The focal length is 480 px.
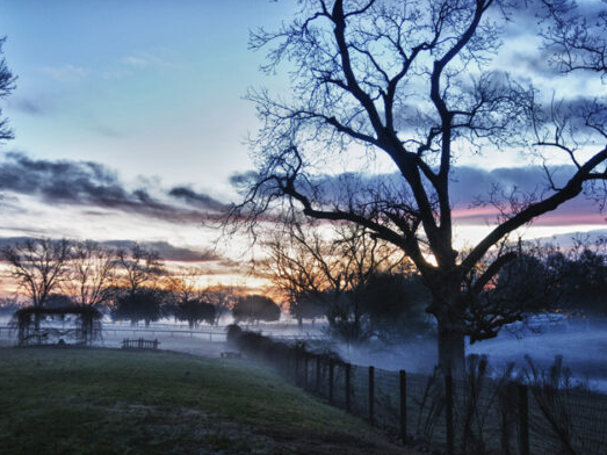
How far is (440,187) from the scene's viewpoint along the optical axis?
14.8 meters

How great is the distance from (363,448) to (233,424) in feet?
8.66

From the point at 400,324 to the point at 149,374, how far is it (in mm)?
16749

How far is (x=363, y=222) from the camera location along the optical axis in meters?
14.7

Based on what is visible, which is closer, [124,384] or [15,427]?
[15,427]

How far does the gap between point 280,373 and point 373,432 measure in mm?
15950

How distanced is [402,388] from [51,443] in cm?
670

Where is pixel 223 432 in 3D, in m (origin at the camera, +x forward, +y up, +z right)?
(8.54, -3.65, -1.42)

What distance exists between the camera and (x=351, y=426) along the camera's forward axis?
36.8 feet

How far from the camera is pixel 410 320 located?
30.0 metres

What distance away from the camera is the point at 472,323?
12.6 m

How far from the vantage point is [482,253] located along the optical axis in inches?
545

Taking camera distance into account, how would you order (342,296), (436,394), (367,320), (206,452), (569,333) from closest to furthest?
(206,452)
(436,394)
(367,320)
(342,296)
(569,333)

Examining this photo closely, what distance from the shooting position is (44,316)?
47.2 metres

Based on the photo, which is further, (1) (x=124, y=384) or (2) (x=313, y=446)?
(1) (x=124, y=384)

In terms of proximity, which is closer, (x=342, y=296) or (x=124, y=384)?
(x=124, y=384)

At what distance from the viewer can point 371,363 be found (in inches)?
1177

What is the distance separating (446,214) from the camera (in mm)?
14471

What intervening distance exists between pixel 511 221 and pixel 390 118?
5062 millimetres

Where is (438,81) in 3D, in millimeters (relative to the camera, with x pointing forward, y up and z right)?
(15782, 4808, 4448)

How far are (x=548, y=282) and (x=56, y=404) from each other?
11363 millimetres

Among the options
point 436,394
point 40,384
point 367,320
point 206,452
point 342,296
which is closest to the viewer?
point 206,452

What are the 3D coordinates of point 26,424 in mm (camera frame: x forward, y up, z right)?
(8433, -3444, -4854)
